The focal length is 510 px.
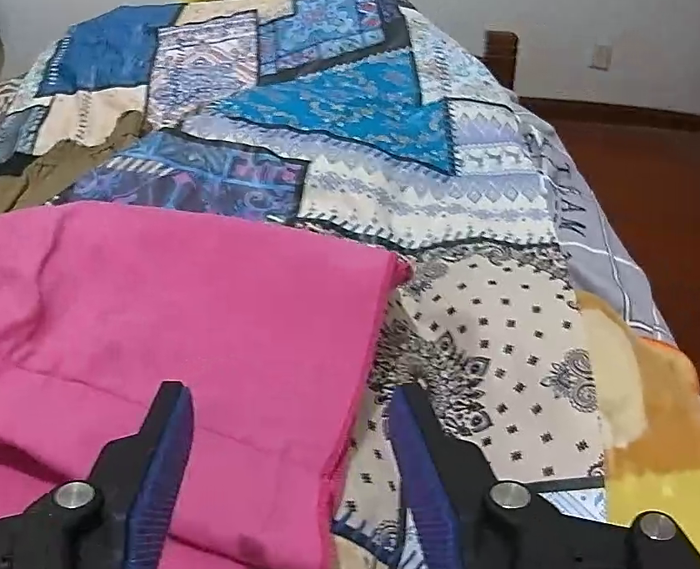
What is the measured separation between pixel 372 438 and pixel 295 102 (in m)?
0.37

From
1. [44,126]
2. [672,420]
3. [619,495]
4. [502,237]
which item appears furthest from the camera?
[44,126]

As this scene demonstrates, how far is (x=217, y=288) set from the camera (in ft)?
0.92

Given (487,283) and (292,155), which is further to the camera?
(292,155)

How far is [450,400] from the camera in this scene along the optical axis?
323 mm

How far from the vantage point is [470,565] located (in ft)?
0.22

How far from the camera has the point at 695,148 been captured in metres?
1.64

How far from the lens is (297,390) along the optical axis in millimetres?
243

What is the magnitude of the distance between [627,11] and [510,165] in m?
1.50

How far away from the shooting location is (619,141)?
1633 mm

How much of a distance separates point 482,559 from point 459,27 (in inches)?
67.48

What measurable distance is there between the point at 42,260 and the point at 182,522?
7.59 inches

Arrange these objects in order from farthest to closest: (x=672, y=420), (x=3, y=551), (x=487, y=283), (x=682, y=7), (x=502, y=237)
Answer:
(x=682, y=7) > (x=502, y=237) > (x=487, y=283) > (x=672, y=420) > (x=3, y=551)

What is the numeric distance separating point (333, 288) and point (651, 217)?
139.2cm

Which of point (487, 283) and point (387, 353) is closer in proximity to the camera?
point (387, 353)

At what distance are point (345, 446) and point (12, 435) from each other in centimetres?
15.3

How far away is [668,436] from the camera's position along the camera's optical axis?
0.846ft

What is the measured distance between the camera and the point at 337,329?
10.81 inches

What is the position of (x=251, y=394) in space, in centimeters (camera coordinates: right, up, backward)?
(-4.6, -5.2, -23.6)

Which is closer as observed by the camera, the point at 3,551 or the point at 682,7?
the point at 3,551

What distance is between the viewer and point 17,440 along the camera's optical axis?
18.0 centimetres

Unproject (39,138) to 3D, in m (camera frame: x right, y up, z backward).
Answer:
(-0.443, 0.211, -0.625)

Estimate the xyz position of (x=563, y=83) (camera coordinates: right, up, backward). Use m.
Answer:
(0.786, 0.705, -1.644)
